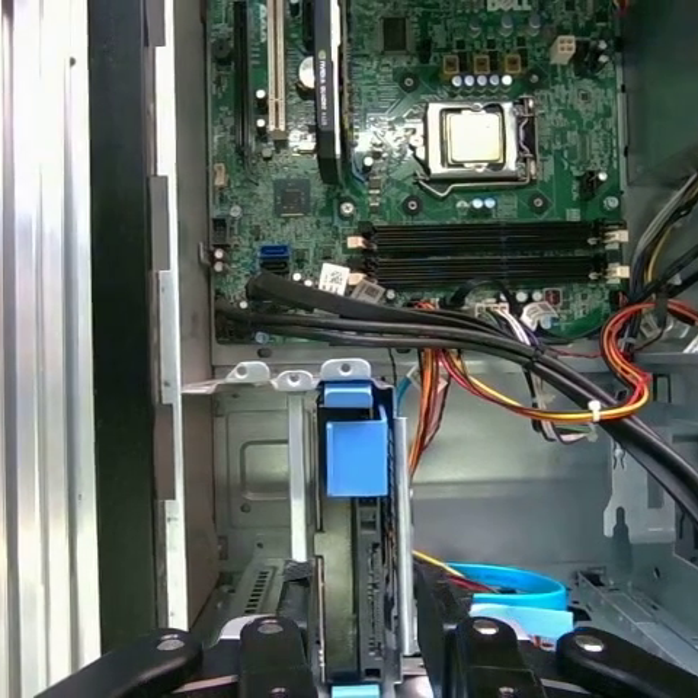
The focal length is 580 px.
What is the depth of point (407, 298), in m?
0.338
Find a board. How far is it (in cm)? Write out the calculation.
Location: (272, 199)
Opposite edges: (210, 152), (619, 141)
Size in pixels = sqrt((619 - 210)**2 + (152 - 141)**2) = 409 px
True size ~ 24.6 cm
Depth = focal length * true size / size in pixels = 580 * 24.6 / 409 = 34.9 cm
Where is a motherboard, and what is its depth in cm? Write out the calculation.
Location: (412, 149)
Opposite edges: (211, 167), (620, 167)
Size in pixels = 620 - 211 = 409 px
True size ~ 24.5 cm
Depth = focal length * true size / size in pixels = 580 * 24.5 / 409 = 34.7 cm
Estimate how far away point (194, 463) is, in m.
0.306
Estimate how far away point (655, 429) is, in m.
0.309
